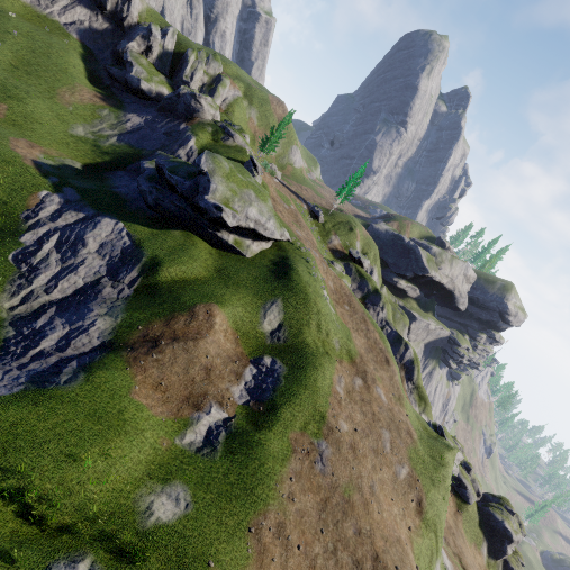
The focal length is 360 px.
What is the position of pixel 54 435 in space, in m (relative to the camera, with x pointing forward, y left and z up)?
(15.87, 11.02, -7.23)

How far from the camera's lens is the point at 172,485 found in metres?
17.3

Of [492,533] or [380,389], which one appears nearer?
[380,389]

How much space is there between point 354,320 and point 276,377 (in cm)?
1711

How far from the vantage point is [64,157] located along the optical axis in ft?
132

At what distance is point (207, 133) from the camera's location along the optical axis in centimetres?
5029

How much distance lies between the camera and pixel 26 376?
19082 mm

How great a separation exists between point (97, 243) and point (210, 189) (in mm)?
11150

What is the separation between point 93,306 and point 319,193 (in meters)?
58.0

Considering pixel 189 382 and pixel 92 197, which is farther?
pixel 92 197

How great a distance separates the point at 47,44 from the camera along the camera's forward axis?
1992 inches

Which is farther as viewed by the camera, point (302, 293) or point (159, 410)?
point (302, 293)

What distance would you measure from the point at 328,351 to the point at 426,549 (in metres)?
16.2

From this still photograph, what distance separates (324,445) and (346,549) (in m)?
6.22

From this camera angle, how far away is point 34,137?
3915 cm

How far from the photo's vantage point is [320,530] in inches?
757

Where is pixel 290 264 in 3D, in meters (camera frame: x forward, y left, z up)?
(37.25, -0.48, 1.91)

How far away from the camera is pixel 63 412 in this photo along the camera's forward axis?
1709 centimetres

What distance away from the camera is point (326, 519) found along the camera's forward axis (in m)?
19.9

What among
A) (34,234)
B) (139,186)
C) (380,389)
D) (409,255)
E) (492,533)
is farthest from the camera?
(409,255)

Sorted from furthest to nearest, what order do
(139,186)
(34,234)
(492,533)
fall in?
(492,533) > (139,186) > (34,234)

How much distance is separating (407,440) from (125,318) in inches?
993

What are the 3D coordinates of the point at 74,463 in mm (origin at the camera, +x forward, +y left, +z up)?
(15349, 9741, -8308)
